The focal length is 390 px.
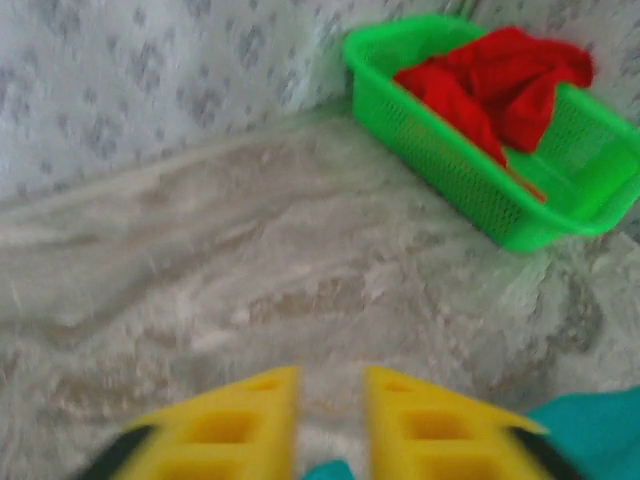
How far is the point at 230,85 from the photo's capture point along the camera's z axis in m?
0.453

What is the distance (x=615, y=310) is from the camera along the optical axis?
442 mm

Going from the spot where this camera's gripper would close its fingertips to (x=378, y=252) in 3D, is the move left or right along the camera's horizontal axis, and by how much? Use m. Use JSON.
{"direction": "right", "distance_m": 0.057}

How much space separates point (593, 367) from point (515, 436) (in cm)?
42.2

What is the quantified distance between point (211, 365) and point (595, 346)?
0.388 metres

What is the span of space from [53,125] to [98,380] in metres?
0.235

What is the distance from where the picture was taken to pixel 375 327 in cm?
37.2

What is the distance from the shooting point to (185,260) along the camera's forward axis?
37.4 cm

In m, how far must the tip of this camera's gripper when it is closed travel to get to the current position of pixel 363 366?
0.267

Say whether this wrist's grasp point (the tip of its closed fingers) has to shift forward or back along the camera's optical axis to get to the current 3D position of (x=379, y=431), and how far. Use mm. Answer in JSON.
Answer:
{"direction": "back", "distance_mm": 29}

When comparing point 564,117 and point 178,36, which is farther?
point 564,117

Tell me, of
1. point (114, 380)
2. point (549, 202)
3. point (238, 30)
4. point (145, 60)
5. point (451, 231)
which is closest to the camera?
point (114, 380)

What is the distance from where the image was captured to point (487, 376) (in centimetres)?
36.5

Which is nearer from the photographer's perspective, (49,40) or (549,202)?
(49,40)

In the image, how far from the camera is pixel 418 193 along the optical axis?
0.492 m

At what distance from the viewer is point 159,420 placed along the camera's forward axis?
66 mm

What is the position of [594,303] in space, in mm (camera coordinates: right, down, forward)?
(307, 72, 442)

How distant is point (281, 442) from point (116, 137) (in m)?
0.429

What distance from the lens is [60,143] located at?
376 millimetres

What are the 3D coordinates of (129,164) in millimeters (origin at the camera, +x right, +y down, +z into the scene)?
(-214, -84, 428)

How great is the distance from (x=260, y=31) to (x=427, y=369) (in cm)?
38.9

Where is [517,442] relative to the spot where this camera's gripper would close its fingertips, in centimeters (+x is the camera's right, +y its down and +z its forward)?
(2.8, -0.4, -3.4)

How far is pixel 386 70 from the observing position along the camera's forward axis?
56.2cm

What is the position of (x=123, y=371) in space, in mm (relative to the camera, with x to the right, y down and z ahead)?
(-158, 103, 306)

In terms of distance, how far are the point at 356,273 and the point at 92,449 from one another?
261mm

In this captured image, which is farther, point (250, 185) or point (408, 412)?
point (250, 185)

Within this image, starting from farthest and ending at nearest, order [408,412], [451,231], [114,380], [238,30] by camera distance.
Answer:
1. [451,231]
2. [238,30]
3. [114,380]
4. [408,412]
